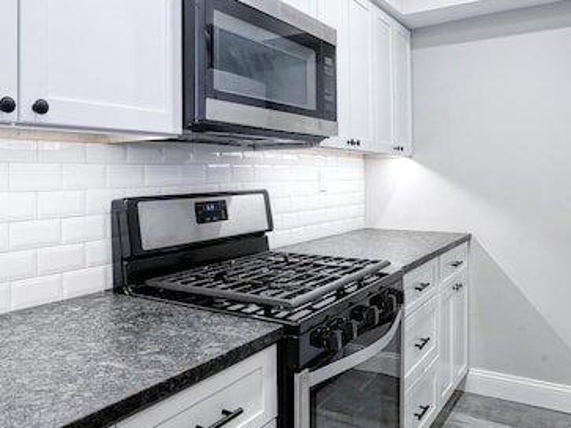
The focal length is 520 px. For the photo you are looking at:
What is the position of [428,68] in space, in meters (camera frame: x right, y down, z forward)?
(0.91, -0.93, 3.29)

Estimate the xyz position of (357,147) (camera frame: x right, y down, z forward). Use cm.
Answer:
(36, -34, 259)

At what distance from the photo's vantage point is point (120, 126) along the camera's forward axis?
132 centimetres

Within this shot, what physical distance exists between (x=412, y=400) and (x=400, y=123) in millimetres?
1592

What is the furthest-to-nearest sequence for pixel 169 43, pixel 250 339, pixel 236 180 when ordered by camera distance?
1. pixel 236 180
2. pixel 169 43
3. pixel 250 339

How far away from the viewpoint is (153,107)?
1.41 meters

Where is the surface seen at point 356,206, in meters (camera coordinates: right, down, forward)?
(0.45, -0.05, 3.37)

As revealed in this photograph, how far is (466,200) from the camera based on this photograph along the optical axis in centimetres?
323

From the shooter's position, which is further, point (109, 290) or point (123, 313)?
point (109, 290)

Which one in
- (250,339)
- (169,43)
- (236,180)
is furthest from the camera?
(236,180)

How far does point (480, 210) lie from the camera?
3194mm

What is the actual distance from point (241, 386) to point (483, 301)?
241 centimetres

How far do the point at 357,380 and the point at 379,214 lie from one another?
1.95 metres

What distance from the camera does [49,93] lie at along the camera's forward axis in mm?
1145

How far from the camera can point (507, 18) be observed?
3046mm

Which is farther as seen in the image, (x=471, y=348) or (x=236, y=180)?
(x=471, y=348)

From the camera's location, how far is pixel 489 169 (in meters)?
3.15

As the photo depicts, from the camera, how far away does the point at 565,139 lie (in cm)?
295

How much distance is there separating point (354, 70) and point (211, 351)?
1.86 m

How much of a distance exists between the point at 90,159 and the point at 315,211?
58.6 inches

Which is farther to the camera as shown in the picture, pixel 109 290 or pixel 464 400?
pixel 464 400

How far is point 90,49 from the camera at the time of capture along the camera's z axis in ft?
4.06

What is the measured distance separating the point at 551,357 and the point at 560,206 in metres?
0.85
